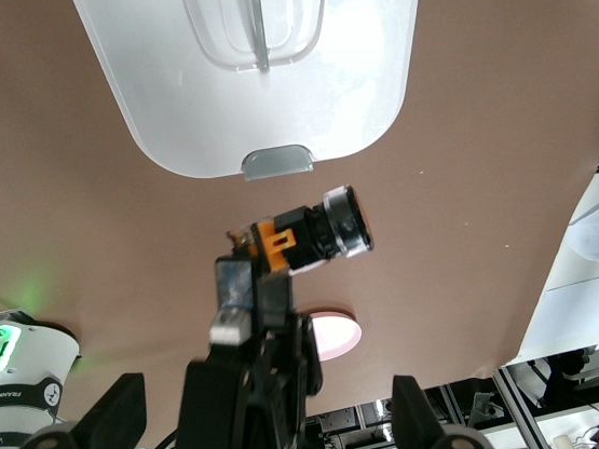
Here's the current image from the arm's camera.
**Question:** Alignment to the switch near (308, 236), two components please: lateral and vertical. Tell me briefly.
**Answer:** The offset is 2cm right and 6cm up.

